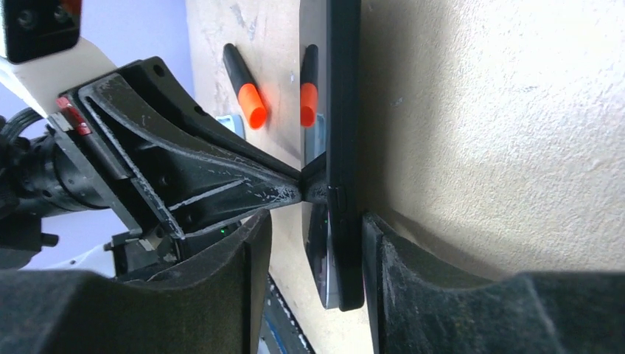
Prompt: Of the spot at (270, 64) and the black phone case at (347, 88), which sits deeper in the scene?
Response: The spot at (270, 64).

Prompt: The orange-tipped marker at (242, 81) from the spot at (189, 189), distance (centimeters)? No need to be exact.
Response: Approx. 13 centimeters.

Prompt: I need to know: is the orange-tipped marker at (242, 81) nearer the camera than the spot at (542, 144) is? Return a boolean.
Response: False

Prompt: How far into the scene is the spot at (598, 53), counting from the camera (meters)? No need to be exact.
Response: Approx. 0.08 meters.

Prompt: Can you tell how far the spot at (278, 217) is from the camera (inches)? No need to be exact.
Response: Approx. 12 inches.

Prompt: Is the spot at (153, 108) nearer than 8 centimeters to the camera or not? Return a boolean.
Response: False

